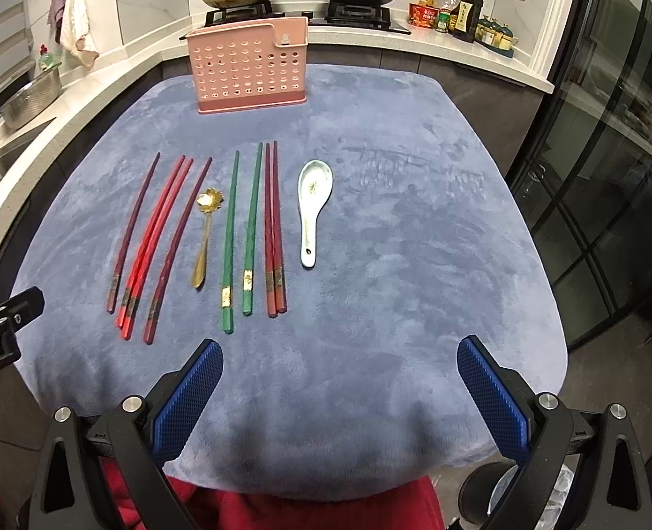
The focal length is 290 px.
Let me know the depth of the spot at pixel [569, 184]. I need it in inches. Roughly is fine. Answer: approximately 29in
For this image, determine the depth of the spot at pixel [260, 46]. I need it in inches. Roughly is fine. Answer: approximately 13in
Which of the two, the spot at pixel [169, 134] or the spot at pixel [228, 477], is further from the camera? Answer: the spot at pixel [169, 134]
Could you estimate how far the spot at pixel [162, 122] is from the camera in inches? Roughly is fine. Answer: approximately 16in
I want the one farther from the camera, the spot at pixel [262, 445] or the spot at pixel [365, 326]. Answer: the spot at pixel [365, 326]
What is the distance between the spot at pixel [260, 46] and the spot at pixel [262, 445], measured point to point in inches? Roughly is fine. Answer: approximately 19in
